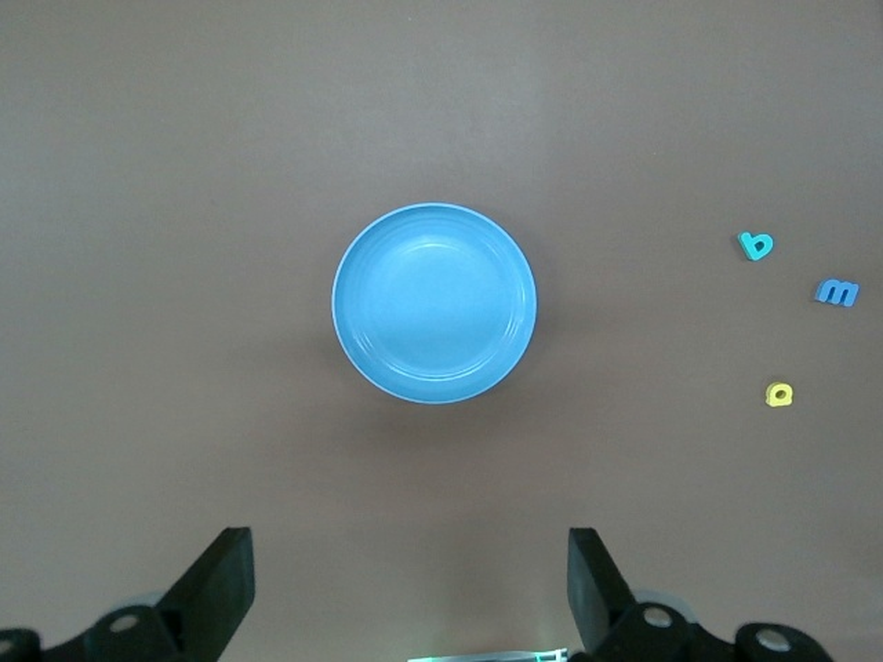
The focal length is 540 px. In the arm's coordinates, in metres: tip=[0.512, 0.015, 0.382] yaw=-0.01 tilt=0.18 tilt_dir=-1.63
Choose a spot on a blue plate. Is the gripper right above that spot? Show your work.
Blue plate: at (433, 297)
Spot straight below the gripper: (437, 298)
Offset right in the picture ≈ -0.004 m
Offset up in the picture ≈ 0.001 m
Picture right, in the arm's axes = (cos(yaw), sin(yaw)) = (cos(-0.01), sin(-0.01)) = (1.000, -0.010)
Picture up, in the arm's axes = (-sin(yaw), cos(yaw)) = (0.010, 1.000)
Move = offset right · picture right + offset up · picture up = -0.004 · (1.000, -0.010) + 0.001 · (0.010, 1.000) = (-0.004, 0.001) m
Goal = tip + move = (0.512, 0.015) + (-0.004, 0.001) = (0.508, 0.016) m
Distance to move = √((-0.004)² + 0.001²) = 0.004 m
Lined up (within 0.02 m)? 0.004 < 0.02, so yes
